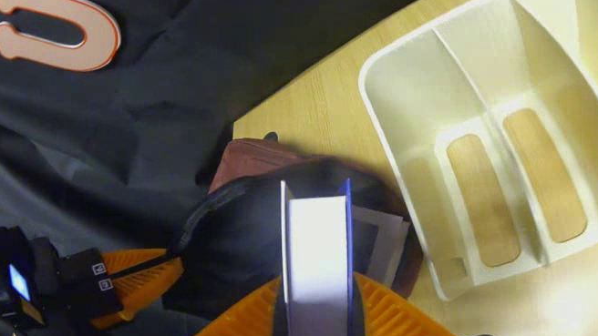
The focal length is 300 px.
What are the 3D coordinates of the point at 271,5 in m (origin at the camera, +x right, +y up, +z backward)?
(-0.042, 0.268, -0.363)

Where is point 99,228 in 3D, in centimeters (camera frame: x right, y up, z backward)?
(-60.5, -21.2, -72.2)

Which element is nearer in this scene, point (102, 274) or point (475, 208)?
point (102, 274)

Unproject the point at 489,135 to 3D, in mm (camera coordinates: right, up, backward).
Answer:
(235, 44, -303)

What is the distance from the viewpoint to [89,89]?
42.5cm

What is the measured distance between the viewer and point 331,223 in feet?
0.488

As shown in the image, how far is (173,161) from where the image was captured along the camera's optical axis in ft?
2.220

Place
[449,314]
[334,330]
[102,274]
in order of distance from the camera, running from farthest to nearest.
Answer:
[449,314] > [102,274] > [334,330]

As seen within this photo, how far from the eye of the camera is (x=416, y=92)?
0.263 meters

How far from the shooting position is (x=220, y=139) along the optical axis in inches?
27.10

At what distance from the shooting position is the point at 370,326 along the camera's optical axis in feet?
0.314

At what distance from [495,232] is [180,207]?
2.284 ft

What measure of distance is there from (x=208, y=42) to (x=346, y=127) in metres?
0.278

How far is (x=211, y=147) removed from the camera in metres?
0.687

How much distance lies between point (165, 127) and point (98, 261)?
45.7cm

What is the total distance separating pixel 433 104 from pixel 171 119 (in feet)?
1.734

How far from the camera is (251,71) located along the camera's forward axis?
1.678ft

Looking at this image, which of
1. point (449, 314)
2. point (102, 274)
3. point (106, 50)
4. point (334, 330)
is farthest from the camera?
point (106, 50)

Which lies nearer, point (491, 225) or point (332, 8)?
point (491, 225)

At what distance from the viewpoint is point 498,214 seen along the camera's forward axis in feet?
0.893

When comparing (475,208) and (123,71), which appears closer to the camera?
(475,208)

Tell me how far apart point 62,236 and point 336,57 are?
36.47 inches

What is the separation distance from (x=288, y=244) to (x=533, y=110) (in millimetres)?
339
